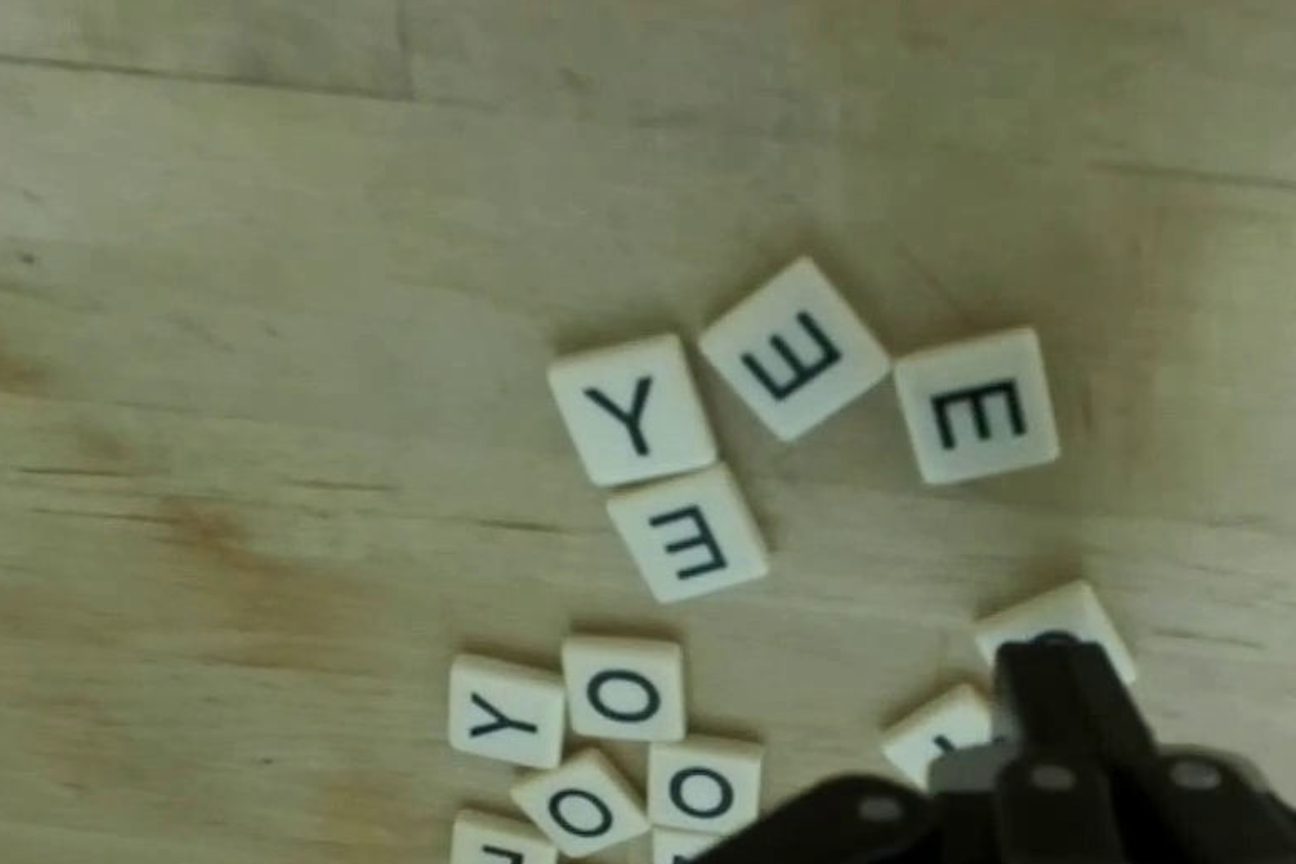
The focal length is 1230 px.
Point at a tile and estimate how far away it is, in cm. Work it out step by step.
Location: (794, 354)
Edges: (750, 296), (840, 410)
Size in pixels = sqrt((840 - 750)^2 + (410 - 296)^2) = 145 px
Physical size ≈ 1.9 cm
Depth = focal length * physical size / size in pixels = 1230 * 1.9 / 145 = 16.1 cm
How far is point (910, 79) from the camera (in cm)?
14.2
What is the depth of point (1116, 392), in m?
0.16
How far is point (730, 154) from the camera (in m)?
0.15
